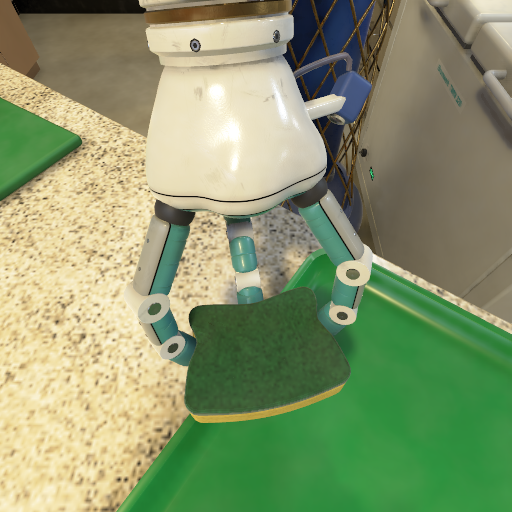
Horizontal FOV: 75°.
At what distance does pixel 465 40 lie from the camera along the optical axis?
0.80m

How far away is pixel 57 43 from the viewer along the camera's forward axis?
2.58 m

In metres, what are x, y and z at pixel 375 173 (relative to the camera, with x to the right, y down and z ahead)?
(0.511, -0.353, 1.422)

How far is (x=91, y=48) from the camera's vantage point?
8.320ft

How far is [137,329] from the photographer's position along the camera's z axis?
304 mm

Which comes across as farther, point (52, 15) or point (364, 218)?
point (52, 15)

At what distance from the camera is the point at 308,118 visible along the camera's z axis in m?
0.14

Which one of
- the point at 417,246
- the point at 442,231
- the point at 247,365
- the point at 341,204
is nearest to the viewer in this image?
the point at 247,365

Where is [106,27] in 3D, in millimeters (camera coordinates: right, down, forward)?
(-1231, -1882, 2737)

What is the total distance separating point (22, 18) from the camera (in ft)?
9.31

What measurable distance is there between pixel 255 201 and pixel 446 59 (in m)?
1.04

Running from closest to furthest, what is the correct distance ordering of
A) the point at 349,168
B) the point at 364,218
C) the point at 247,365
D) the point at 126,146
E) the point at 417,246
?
the point at 247,365 < the point at 126,146 < the point at 417,246 < the point at 364,218 < the point at 349,168

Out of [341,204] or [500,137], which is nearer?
[500,137]

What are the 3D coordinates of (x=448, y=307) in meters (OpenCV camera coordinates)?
(0.169, 0.045, 0.292)

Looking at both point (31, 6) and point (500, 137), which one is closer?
point (500, 137)

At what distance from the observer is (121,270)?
0.34m

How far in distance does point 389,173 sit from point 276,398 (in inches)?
49.61

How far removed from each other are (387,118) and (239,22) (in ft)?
4.48

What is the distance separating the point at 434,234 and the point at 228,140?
967 millimetres

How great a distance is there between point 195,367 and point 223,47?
0.16 meters

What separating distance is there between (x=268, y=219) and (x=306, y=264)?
0.278ft

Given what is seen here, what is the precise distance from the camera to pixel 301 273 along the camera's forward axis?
1.021 feet

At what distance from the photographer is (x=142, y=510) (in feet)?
0.72
